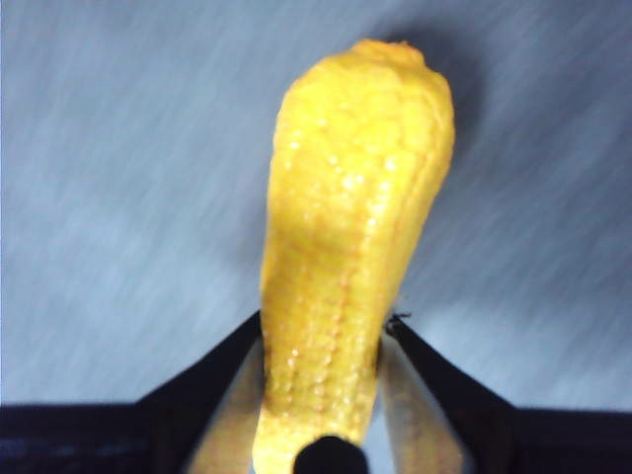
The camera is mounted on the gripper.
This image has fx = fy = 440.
Operator: Between pixel <364, 186> and pixel <229, 283>, how much farther out is the latter? In millimeters, please. Use a full sentence.
Robot: Compared with pixel <364, 186>, pixel <229, 283> is farther from the lens by 61 millimeters.
Operator: Pixel <530, 62>: more than 49 millimeters from the lens or not?
Robot: Yes.
Operator: Can you tell me whether pixel <280, 287> or pixel <48, 165> is closer to the camera? Use a full sentence.
Robot: In the comparison between pixel <280, 287> and pixel <48, 165>, the closer to the camera is pixel <280, 287>.
Operator: What is the distance between pixel <76, 357> and pixel <280, 287>, measured point to point? In millimeters, please. Use a full sentence.
Robot: The distance of pixel <76, 357> from pixel <280, 287> is about 112 millimeters.
Operator: the depth at pixel <513, 365>? In millimeters, please. Use a full sentence.
Robot: The estimated depth of pixel <513, 365> from the camera is 147 millimeters.
Operator: Quick one: depth of pixel <76, 357>? In millimeters, please. Use a full sentence.
Robot: Relative to the camera, pixel <76, 357> sits at a depth of 170 millimeters.
Operator: How far is pixel <530, 62> away from pixel <229, 283>? In millimeters, please. Use a full sentence.
Robot: In the real scene, pixel <530, 62> and pixel <229, 283> are separated by 113 millimeters, point to point.
Operator: distance from pixel <364, 186> to pixel <513, 365>? In millimeters, please. Use a full sentence.
Robot: Pixel <364, 186> and pixel <513, 365> sit about 94 millimeters from each other.
